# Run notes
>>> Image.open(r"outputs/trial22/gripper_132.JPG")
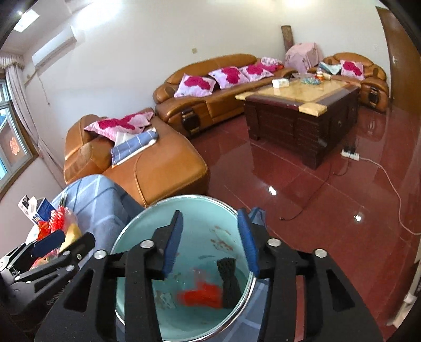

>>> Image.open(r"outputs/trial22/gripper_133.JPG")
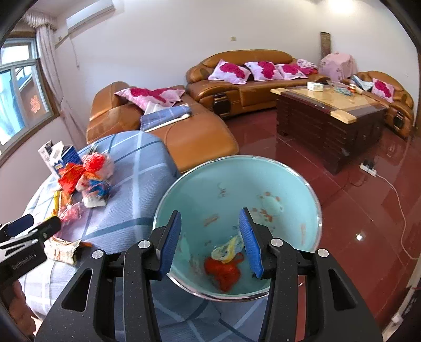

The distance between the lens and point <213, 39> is 2.0 meters.
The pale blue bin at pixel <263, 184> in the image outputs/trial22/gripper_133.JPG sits 0.3 meters from the camera.
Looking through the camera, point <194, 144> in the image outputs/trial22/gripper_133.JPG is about 0.8 meters away.
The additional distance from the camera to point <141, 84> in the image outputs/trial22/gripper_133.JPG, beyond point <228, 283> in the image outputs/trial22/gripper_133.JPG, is 1.8 meters.
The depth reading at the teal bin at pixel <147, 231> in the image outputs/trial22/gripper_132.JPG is 0.3 meters.
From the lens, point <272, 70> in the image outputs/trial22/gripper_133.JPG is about 1.9 meters away.
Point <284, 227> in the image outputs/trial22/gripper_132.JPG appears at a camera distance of 0.8 meters.
